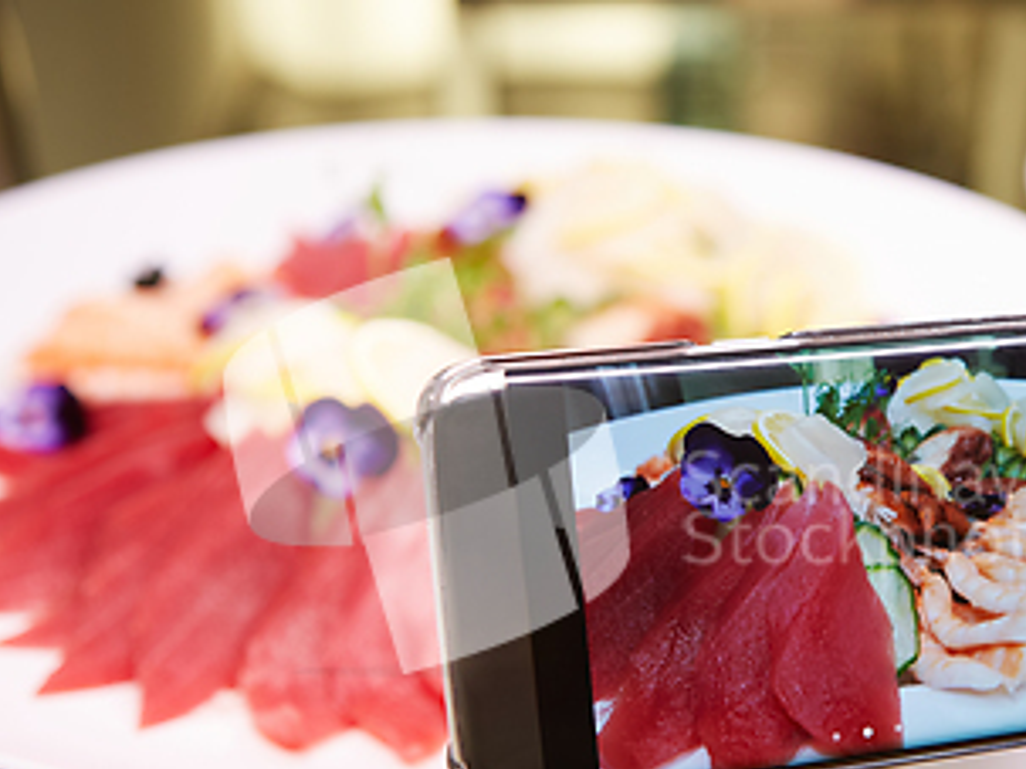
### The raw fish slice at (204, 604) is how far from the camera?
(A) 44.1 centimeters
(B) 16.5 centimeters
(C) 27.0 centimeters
C

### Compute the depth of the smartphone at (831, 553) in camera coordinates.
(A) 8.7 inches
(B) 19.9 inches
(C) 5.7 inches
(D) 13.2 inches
A

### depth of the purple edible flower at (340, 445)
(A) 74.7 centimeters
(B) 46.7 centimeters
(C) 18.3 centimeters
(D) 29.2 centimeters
D

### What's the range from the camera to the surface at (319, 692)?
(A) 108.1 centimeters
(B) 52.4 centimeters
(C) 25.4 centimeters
C

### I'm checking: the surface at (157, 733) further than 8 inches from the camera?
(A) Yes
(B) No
A

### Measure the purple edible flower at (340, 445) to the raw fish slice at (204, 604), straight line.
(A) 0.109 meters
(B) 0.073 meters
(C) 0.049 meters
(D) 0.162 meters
C

